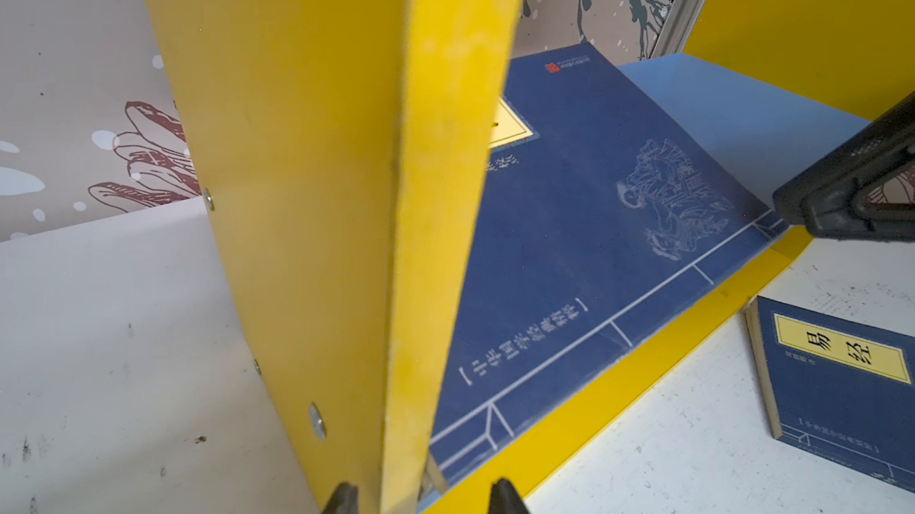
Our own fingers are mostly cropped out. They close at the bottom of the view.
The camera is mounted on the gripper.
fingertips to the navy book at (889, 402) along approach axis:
16.8 centimetres.
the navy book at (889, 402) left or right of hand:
Right.
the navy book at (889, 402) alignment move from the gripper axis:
Right 35.7 centimetres, then down 14.1 centimetres.
